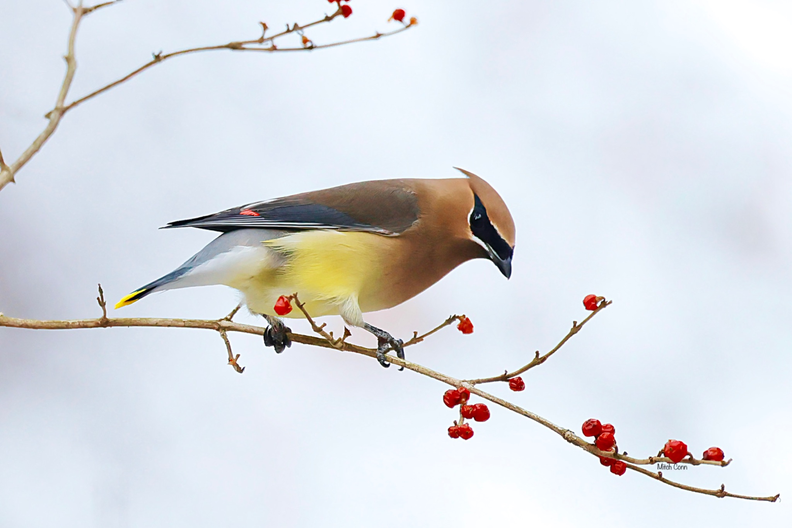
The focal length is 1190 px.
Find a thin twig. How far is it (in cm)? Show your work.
Location: (545, 358)
Edge pixels: (470, 383), (611, 301)
Size in the image = sqrt((611 - 470)^2 + (383 - 301)^2) = 163 px
Real size: about 5.5 cm
Depth = focal length * real size / size in the image = 1190 * 5.5 / 163 = 40.2 cm
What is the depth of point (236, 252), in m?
0.454
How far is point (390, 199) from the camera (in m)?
0.479
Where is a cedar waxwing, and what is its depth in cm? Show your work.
Location: (347, 248)
Edge pixels: (116, 305), (512, 222)
Size in the image = sqrt((512 - 116)^2 + (305 - 222)^2) = 405 px
Real size: about 15.7 cm
Depth = focal length * real size / size in the image = 1190 * 15.7 / 405 = 46.1 cm
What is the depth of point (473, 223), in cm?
45.7
